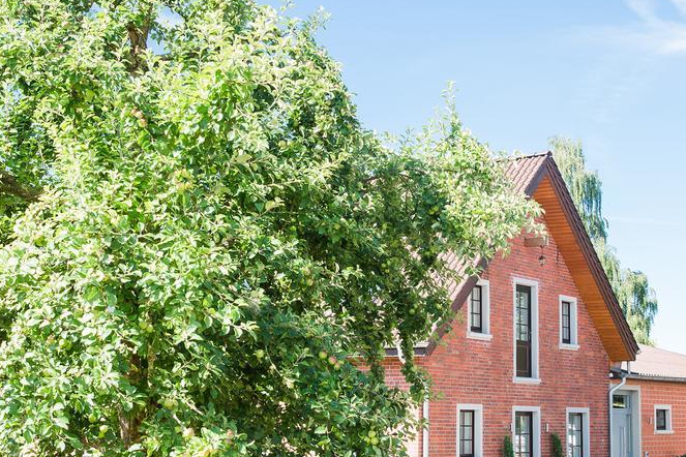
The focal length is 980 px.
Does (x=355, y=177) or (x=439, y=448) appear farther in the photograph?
(x=439, y=448)

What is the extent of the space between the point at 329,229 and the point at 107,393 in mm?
2427

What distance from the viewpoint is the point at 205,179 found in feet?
23.6

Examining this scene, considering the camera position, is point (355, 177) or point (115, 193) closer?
point (115, 193)

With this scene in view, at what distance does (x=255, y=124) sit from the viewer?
7.30 metres

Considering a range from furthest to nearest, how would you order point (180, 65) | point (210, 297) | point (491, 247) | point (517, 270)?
point (517, 270), point (491, 247), point (180, 65), point (210, 297)

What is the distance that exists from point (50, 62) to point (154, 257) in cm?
291

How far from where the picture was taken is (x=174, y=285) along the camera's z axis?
619 cm

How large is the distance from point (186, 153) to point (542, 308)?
1943 cm

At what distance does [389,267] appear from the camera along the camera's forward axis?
8.99m

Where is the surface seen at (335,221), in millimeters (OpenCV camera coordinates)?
(-59, -55, 7982)

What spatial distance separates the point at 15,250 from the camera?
264 inches

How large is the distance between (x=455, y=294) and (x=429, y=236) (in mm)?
11858

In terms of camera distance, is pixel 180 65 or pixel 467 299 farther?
pixel 467 299

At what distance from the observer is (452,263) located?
21.8m

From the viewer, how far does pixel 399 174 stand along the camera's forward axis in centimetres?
931

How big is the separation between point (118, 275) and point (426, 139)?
4.20 m

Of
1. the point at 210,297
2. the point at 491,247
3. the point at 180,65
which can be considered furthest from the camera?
the point at 491,247

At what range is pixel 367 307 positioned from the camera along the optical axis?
9.25m

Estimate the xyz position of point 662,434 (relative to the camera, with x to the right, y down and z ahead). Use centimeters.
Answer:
(958, 618, 2909)

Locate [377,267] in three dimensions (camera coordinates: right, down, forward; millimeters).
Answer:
(319, 363, 9121)

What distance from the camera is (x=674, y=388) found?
29901mm

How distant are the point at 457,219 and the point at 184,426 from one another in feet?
11.5
